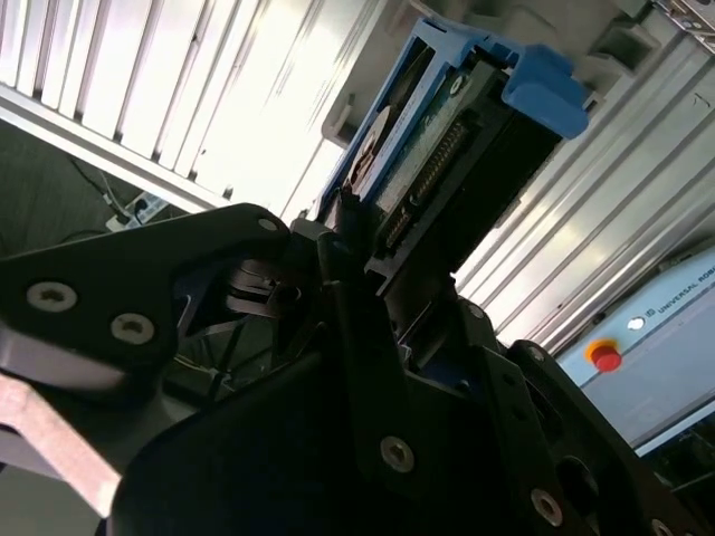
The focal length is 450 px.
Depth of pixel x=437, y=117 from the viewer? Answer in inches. 4.9 inches
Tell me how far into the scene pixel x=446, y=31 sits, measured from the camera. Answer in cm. 14.4 centimeters
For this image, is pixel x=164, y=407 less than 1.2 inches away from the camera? No
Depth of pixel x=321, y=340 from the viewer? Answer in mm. 92 millimeters
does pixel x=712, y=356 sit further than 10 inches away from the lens Yes
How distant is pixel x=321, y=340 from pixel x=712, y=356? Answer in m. 0.613 meters
